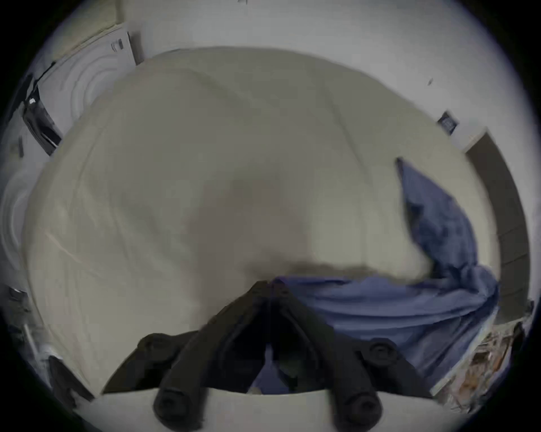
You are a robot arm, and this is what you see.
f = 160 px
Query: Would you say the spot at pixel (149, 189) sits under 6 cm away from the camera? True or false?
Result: False.
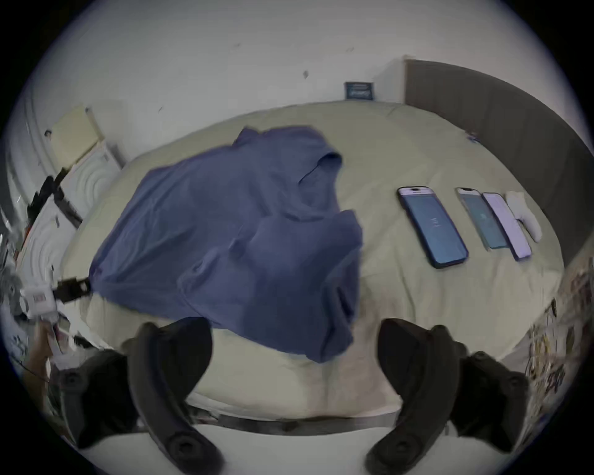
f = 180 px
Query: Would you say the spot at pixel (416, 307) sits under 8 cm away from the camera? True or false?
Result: False.
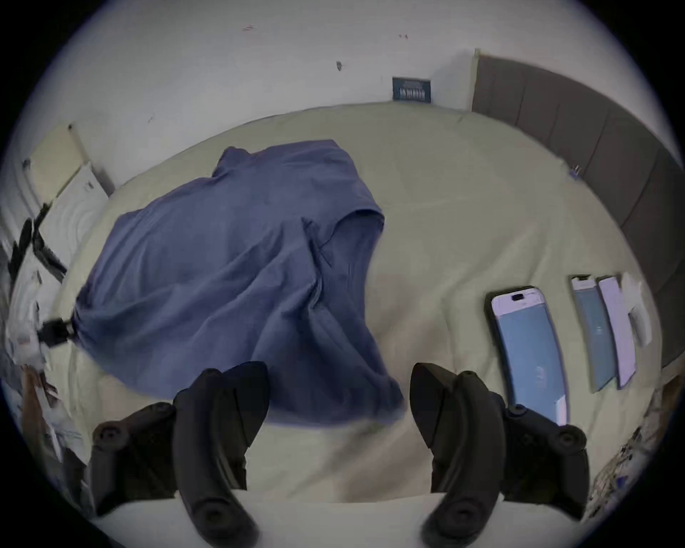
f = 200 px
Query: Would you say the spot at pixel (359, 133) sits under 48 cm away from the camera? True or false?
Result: True.
